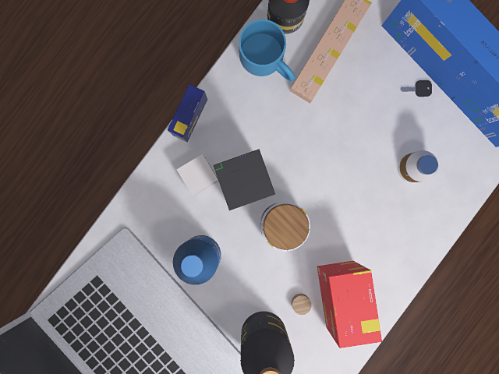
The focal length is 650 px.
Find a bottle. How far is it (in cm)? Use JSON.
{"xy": [196, 259], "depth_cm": 90.6}
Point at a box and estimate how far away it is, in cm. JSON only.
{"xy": [188, 113], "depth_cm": 102.3}
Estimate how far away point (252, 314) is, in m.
1.100
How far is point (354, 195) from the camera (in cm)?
110.6
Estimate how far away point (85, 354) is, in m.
1.084
